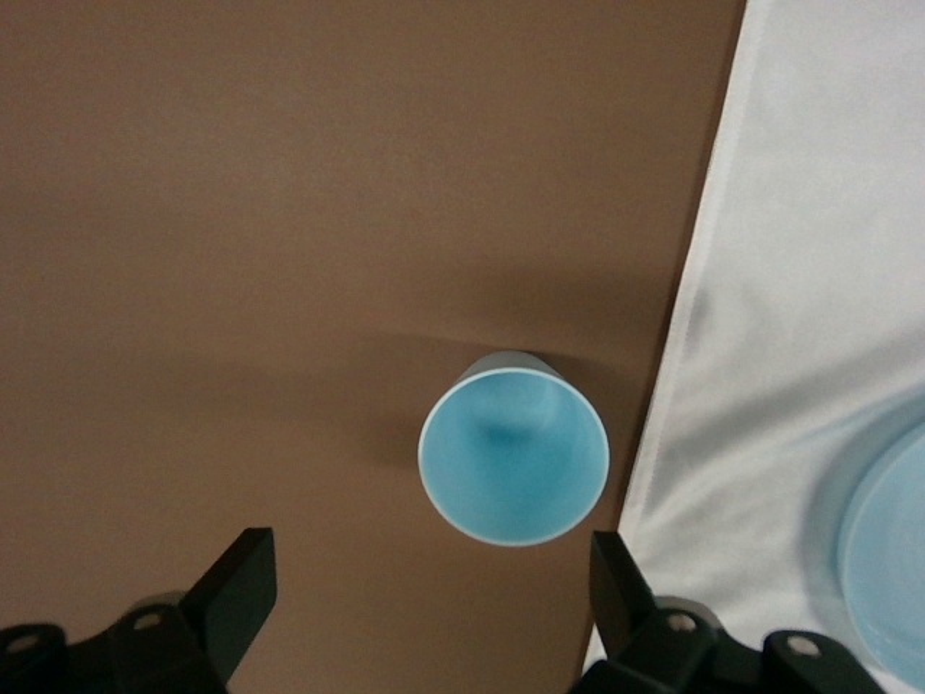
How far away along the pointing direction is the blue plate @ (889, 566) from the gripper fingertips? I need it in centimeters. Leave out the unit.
14.5
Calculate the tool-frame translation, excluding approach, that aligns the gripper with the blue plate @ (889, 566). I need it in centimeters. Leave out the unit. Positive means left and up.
-24.9, -7.1
